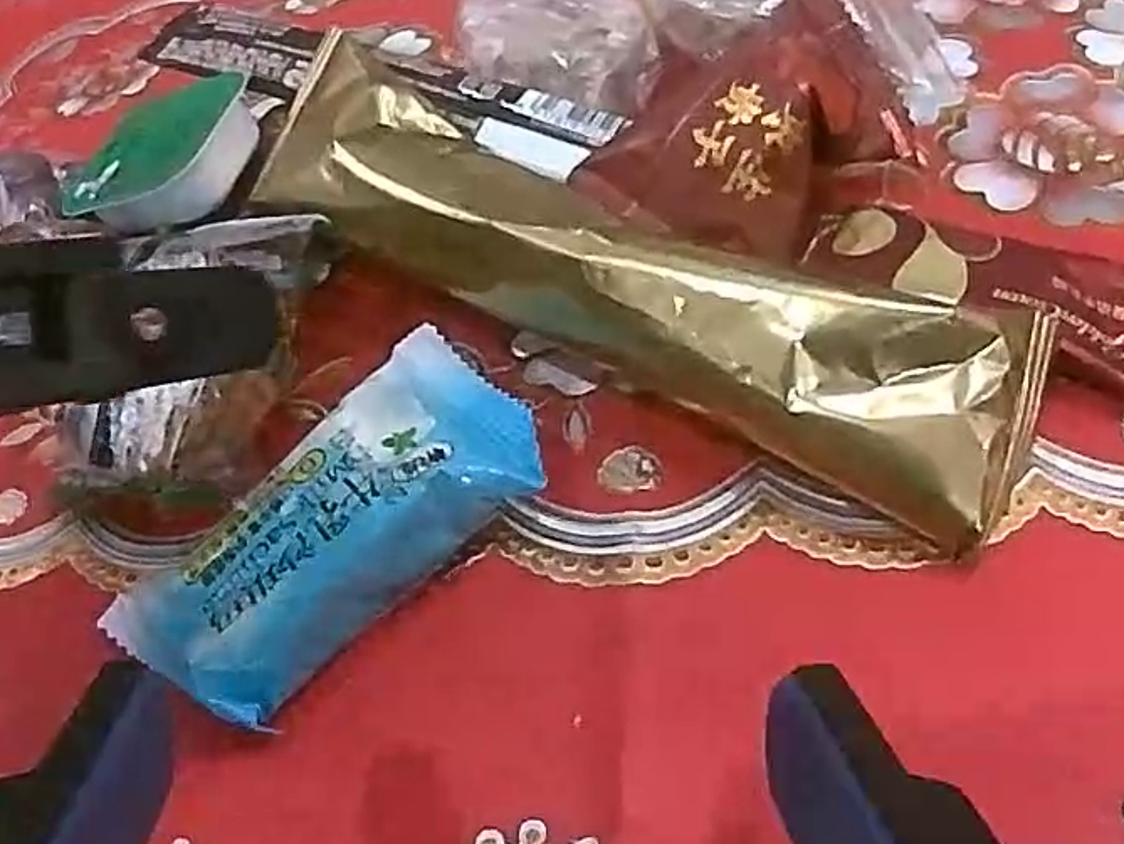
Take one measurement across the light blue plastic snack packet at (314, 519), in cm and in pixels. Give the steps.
True size ≈ 3.3 cm
Endpoints: (272, 472), (392, 604)
Size in pixels = √((392 − 272)² + (604 − 472)²) = 178 px
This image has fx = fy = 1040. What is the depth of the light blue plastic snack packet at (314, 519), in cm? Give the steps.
Depth = focal length × true size / size in pixels = 1040 × 3.3 / 178 = 19.3 cm
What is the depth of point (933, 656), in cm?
15.1
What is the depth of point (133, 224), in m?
0.233
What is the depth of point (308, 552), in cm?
17.6
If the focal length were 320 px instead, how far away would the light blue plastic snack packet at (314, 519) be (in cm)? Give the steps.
Depth = focal length × true size / size in pixels = 320 × 3.3 / 178 = 5.9 cm
